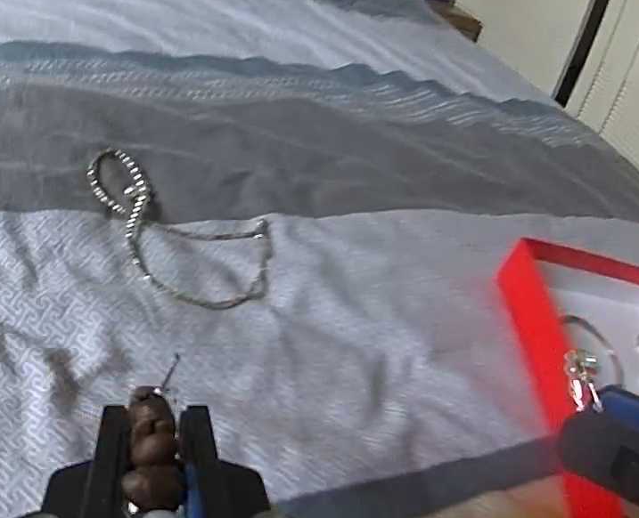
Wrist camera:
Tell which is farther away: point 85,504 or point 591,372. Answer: point 591,372
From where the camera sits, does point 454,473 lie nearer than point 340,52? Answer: yes
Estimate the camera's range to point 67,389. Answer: 207 mm
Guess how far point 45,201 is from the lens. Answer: 283 mm
